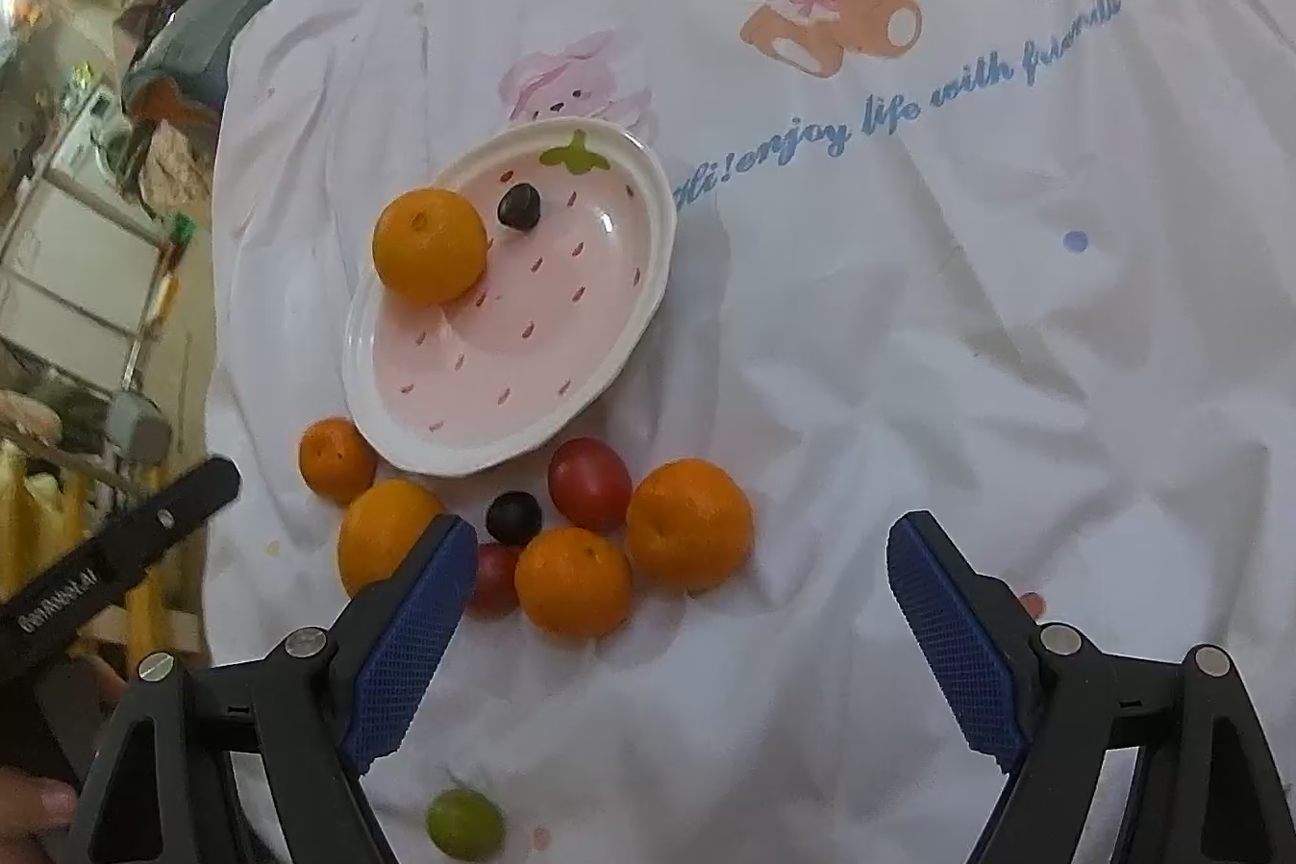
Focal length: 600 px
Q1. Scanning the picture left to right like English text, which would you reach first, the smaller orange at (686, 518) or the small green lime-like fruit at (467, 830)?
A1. the small green lime-like fruit

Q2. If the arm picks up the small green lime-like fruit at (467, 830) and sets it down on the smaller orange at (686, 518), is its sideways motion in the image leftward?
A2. no

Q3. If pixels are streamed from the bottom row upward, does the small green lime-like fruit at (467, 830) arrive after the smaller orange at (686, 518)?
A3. no

